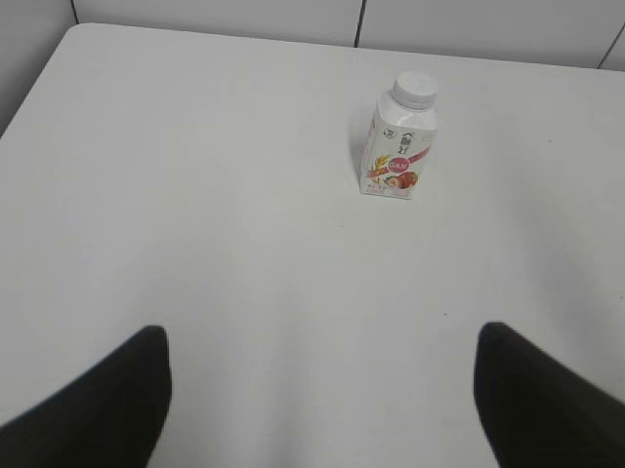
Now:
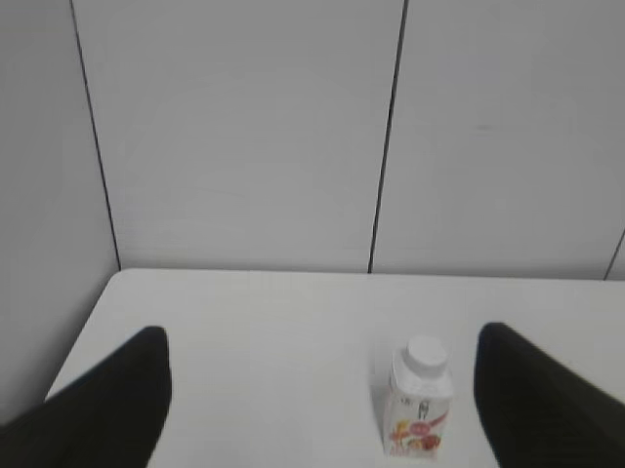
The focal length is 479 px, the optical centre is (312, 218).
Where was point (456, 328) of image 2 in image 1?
[442, 99]
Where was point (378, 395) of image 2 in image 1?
[357, 149]
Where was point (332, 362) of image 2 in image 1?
[312, 120]
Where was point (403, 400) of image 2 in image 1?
[386, 133]
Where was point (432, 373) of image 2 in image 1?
[419, 106]
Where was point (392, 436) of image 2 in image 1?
[369, 173]
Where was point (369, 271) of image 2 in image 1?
[355, 45]
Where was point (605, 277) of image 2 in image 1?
[599, 67]
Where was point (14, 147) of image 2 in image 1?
out of view
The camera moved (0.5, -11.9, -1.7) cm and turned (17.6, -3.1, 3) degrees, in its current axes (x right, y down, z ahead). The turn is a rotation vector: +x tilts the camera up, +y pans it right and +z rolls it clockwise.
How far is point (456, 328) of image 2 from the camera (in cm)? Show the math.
Same point in image 1: (442, 99)
Lens distortion: small
With the camera's turn undone = (442, 99) rotated by (-17.6, 3.1, -3) degrees = (464, 241)
Disparity in y = 241 - 328 = -87 px
Pixels from centre = 241 - 218 = 23 px
Depth = (focal length × move down - pixels from centre × move ahead) / disparity = (479 × (-11.9) - 23 × (-1.7)) / (-87) = (-5700.1 - (-39.1)) / (-87) = -5661 / (-87) = 65.1 cm
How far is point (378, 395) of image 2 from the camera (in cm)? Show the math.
Same point in image 1: (357, 149)
Lens distortion: small
With the camera's turn undone = (357, 149) rotated by (-17.6, 3.1, -3) degrees = (384, 294)
Disparity in y = 294 - 395 = -101 px
Pixels from centre = 294 - 218 = 76 px
Depth = (focal length × move down - pixels from centre × move ahead) / disparity = (479 × (-11.9) - 76 × (-1.7)) / (-101) = (-5700.1 - (-129.2)) / (-101) = -5570.9 / (-101) = 55.2 cm
